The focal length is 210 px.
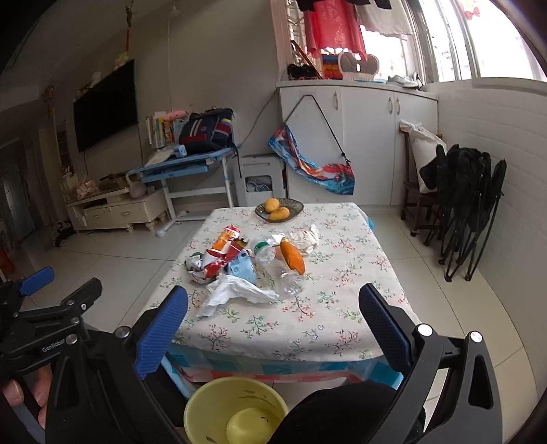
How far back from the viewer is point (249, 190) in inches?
59.76

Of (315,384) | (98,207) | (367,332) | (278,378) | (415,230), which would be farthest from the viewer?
(98,207)

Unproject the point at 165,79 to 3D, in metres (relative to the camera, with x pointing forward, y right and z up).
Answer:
(1.299, -0.938, 1.306)

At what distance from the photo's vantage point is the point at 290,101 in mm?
1171

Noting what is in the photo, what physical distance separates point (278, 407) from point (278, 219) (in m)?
0.495

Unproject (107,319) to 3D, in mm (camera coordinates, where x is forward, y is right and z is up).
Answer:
(770, -871, -476)

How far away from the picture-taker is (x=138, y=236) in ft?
5.133

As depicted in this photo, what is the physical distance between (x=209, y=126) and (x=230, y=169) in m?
0.414

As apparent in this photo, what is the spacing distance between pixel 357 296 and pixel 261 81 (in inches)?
62.70

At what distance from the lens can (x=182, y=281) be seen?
0.406 meters

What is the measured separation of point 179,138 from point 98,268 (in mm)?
1156

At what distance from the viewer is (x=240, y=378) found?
14.15 inches

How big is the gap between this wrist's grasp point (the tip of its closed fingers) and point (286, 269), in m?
0.210

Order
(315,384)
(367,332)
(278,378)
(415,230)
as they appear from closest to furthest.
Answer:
(367,332) → (278,378) → (315,384) → (415,230)

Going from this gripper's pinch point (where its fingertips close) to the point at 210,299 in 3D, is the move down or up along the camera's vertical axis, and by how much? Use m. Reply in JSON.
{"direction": "down", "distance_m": 0.071}

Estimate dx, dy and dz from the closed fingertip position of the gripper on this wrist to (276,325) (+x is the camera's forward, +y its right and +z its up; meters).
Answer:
(0.170, 0.003, -0.111)

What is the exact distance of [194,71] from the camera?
1279 mm

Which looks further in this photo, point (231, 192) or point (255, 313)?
point (231, 192)

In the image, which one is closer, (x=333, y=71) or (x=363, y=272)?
(x=363, y=272)

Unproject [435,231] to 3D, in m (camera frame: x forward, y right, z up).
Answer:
(1.058, 1.037, -0.014)

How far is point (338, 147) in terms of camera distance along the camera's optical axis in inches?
50.26

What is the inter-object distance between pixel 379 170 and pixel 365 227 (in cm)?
102.9

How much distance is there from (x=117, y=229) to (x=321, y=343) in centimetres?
224.3

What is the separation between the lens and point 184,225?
1657 millimetres

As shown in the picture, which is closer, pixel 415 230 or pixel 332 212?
pixel 332 212

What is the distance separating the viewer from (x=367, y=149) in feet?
4.141

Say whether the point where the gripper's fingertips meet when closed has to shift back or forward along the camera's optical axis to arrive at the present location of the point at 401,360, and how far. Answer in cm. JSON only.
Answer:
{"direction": "back", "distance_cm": 7.1}
